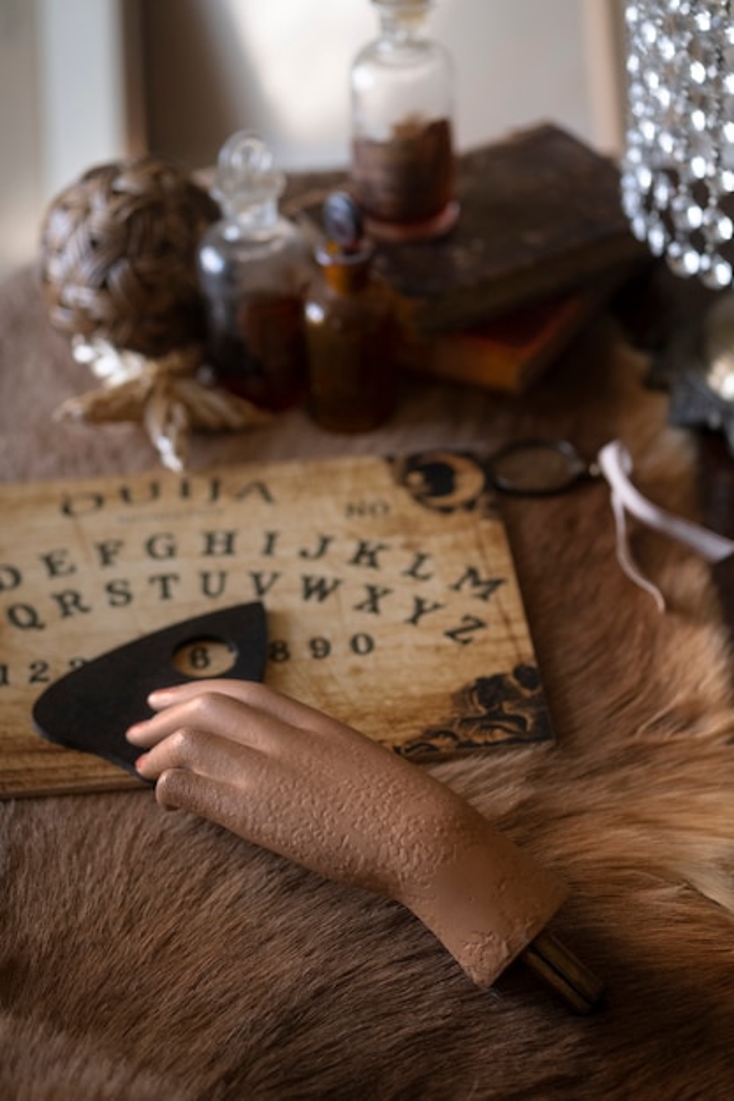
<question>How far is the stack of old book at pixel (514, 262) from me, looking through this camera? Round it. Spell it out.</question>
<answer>Forty-one inches</answer>
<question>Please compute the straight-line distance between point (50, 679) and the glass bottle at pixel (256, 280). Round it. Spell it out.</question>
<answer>Nine inches</answer>
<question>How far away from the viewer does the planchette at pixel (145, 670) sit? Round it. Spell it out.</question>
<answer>Thirty-six inches</answer>
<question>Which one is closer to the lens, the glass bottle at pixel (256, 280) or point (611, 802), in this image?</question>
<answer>Point (611, 802)</answer>
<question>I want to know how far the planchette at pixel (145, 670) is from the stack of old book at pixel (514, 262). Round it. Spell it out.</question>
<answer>Eleven inches</answer>
